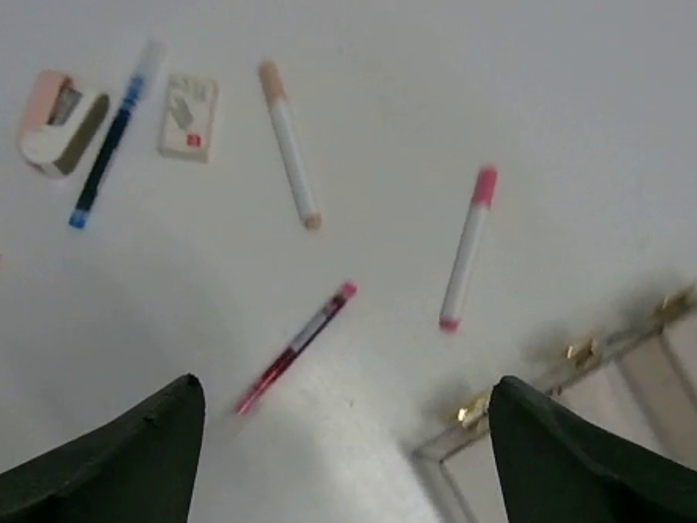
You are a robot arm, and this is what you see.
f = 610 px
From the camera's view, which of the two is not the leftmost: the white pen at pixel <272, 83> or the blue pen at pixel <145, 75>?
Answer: the white pen
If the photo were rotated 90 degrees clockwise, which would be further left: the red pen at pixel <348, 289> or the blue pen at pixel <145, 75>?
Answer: the red pen
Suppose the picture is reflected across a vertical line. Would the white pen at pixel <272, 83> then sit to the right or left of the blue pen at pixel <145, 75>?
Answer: left
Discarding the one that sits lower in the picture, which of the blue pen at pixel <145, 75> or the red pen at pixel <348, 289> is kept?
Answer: the blue pen
